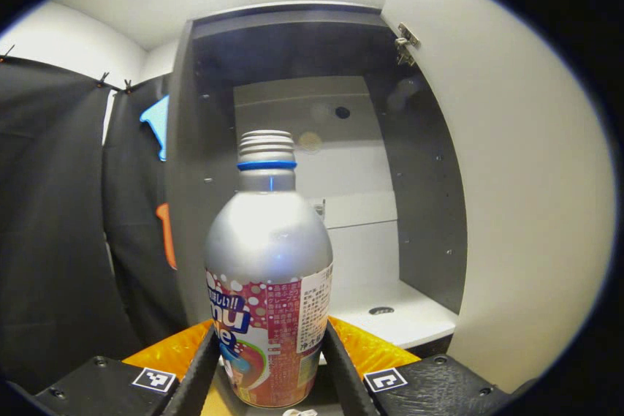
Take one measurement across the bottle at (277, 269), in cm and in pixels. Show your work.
Real size ≈ 5.3 cm
Edge pixels: (206, 269), (332, 269)
Size in pixels = 332 − 206 = 126 px
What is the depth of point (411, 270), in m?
0.393
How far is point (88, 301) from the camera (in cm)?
55.8
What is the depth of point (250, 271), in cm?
8.3
